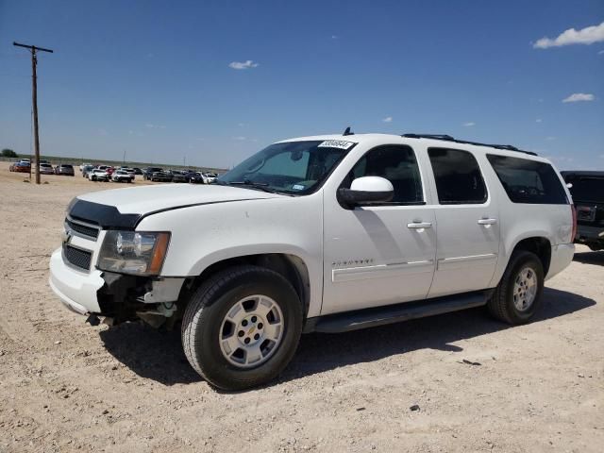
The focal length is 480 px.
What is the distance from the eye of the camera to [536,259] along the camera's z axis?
5469 mm

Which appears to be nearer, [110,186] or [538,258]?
[538,258]

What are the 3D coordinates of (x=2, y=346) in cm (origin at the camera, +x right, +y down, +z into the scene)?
(-236, 95, 379)

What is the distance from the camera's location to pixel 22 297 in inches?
199

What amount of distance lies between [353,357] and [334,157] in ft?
5.68

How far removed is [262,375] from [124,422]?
97cm

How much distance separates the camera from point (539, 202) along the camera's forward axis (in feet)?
18.1

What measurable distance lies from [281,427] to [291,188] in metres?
1.78

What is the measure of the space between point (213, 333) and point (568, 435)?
2.35 m

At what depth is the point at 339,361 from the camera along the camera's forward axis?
159 inches

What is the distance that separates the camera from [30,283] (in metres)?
5.64

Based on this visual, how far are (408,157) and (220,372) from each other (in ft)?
8.20

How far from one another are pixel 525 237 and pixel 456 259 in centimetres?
123

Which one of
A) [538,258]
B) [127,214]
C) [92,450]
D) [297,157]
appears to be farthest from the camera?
[538,258]

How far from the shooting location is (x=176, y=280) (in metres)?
3.09

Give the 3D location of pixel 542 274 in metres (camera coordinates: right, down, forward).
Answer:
(2.80, 0.55, 5.60)

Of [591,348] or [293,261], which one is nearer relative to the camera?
[293,261]

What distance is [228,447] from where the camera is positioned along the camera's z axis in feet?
8.84

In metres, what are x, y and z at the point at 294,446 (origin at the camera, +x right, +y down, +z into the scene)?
(-0.04, 1.25, 2.74)

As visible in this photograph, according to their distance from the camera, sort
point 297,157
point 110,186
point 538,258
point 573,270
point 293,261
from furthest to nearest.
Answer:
point 110,186, point 573,270, point 538,258, point 297,157, point 293,261

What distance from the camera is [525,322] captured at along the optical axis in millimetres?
5520

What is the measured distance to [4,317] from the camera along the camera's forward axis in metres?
4.44

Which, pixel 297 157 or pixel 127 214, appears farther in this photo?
pixel 297 157
